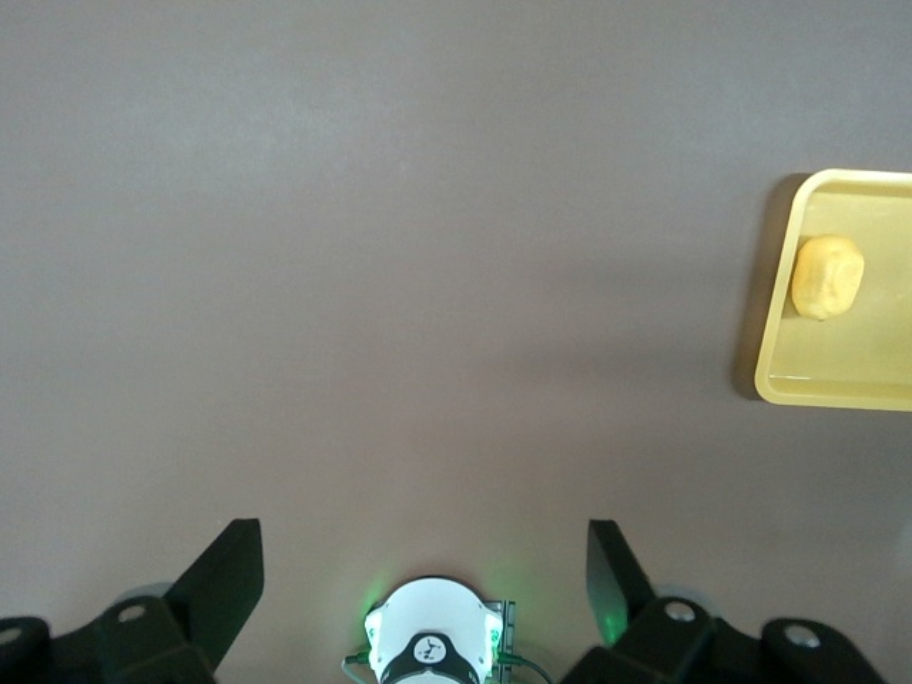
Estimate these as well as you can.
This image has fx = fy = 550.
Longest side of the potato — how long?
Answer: 9.1 centimeters
